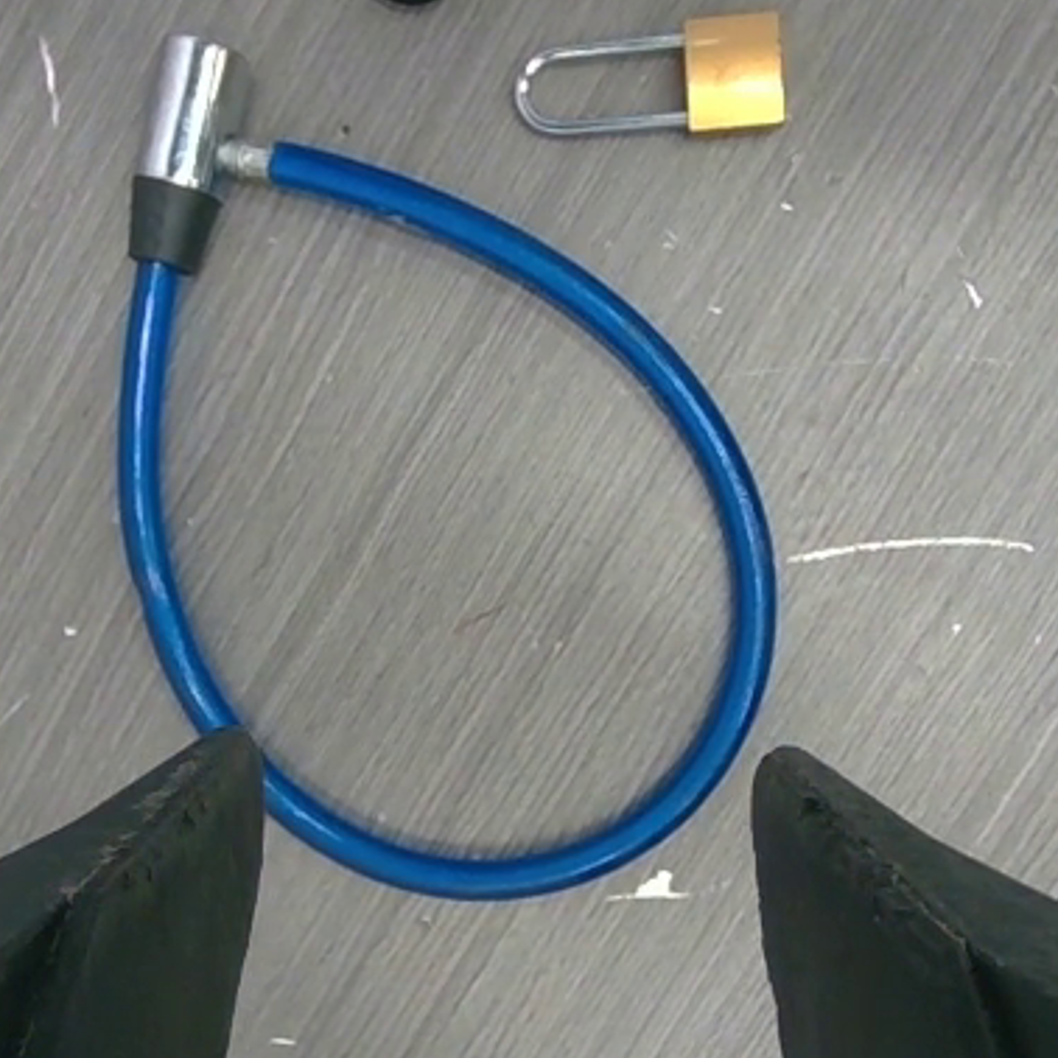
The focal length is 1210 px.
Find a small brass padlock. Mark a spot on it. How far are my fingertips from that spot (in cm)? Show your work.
Where the fingertips would meet: at (496, 765), depth ~ 14.9 cm
Small brass padlock: at (729, 46), depth ~ 32.4 cm
Ahead = object depth - fingertip depth = 32.4 - 14.9 = 17.5 cm
Right of the fingertips ~ 6.0 cm
Down from the fingertips ~ -17.3 cm
Straight-line distance = sqrt(ahead**2 + right**2 + down**2) = sqrt(17.5**2 + 6.0**2 + (-17.3)**2) = 25.3 cm
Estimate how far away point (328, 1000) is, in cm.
36.2
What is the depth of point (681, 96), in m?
0.338
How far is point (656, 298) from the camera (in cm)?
34.2
